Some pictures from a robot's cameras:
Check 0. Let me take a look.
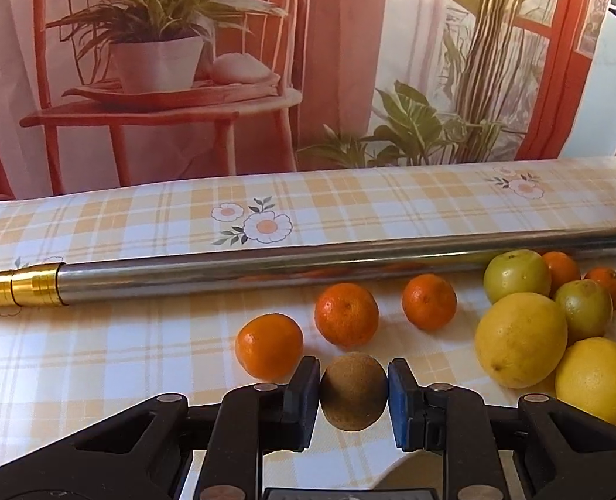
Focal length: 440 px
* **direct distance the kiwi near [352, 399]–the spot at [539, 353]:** 0.140 m
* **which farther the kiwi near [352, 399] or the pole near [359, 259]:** The pole
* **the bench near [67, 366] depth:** 0.242 m
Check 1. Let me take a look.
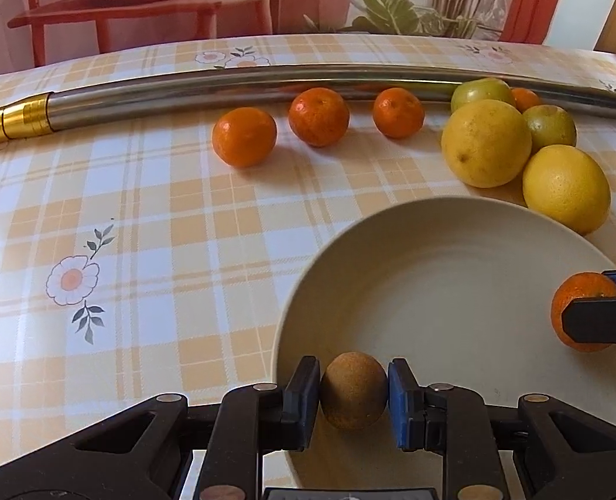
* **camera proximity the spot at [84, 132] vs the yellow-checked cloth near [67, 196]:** The yellow-checked cloth near [67, 196]
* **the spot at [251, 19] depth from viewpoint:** 0.641 m
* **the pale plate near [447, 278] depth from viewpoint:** 0.210 m
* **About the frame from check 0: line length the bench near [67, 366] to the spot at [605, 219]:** 0.491 m
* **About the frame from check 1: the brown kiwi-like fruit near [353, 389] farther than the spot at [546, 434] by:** 0.064 m
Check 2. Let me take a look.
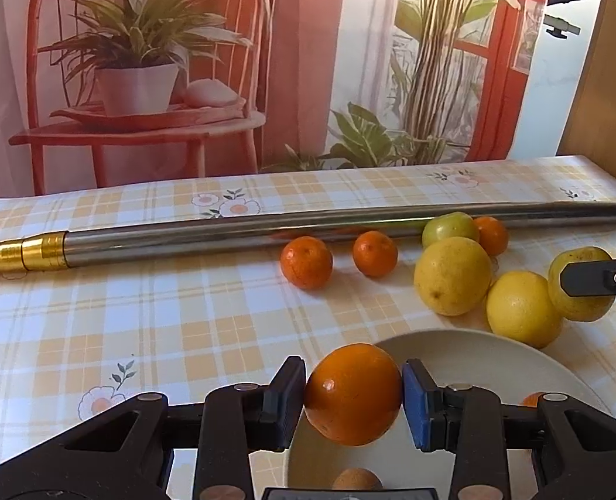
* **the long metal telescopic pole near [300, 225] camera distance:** 0.351 m
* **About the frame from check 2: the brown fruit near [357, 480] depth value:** 0.180 m
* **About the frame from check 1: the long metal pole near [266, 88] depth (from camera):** 0.289 m
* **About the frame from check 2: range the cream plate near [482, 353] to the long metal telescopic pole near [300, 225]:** 0.173 m
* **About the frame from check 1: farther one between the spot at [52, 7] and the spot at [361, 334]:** The spot at [52, 7]
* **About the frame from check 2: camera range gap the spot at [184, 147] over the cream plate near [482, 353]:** 0.468 m
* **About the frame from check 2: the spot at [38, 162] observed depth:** 0.675 m
